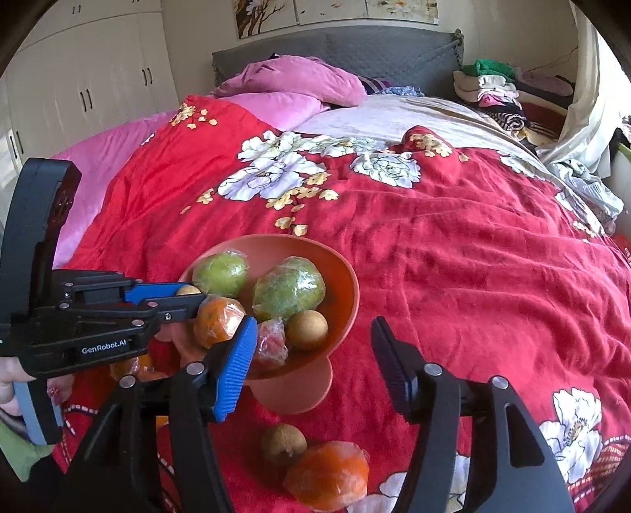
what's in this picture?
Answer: a bedroom seen from a gripper's camera, with fruit in and around a bowl on an unmade bed.
I want to know how far the spot at [255, 304] is from the bowl at [351, 276]. (in m)
Answer: 0.069
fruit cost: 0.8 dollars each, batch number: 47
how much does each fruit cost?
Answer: each fruit costs 0.8 dollars.
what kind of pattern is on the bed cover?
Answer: large white and gold flowers
am i right that the bowl at [351, 276] is further from camera than the spot at [322, 149]
Answer: nope
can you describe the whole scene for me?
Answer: a bowl of fruit, some of it wrapped in clear plastic, sits on a bed with a red flowery cover, and more fruit lies beside it. a hand is holding a black and blue gripper on the left, and black gripper jaws reach in from the bottom. behind the bed are a grey headboard, white cupboards, a stack of folded clothes and some pictures on the wall.
